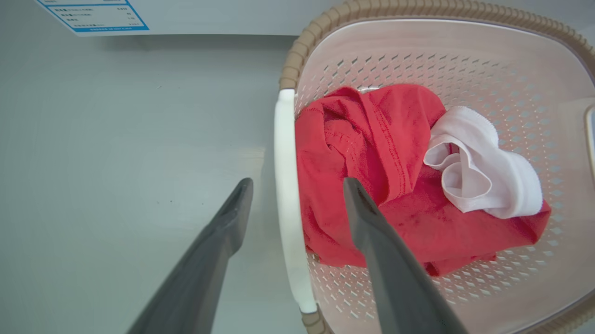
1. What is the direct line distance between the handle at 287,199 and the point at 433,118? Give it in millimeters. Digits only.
212
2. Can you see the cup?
no
